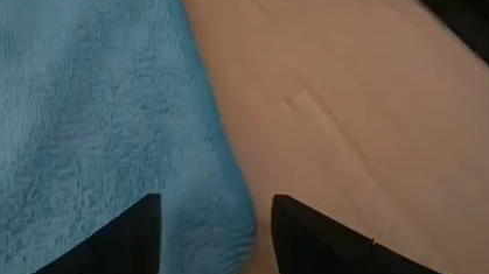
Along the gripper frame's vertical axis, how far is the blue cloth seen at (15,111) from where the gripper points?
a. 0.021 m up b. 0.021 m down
a
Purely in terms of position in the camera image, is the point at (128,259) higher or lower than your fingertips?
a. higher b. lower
b
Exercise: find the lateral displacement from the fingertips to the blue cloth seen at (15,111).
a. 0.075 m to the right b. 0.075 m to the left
b
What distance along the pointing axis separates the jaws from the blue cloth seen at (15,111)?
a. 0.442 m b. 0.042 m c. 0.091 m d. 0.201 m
b
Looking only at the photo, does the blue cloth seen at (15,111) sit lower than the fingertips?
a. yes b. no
b
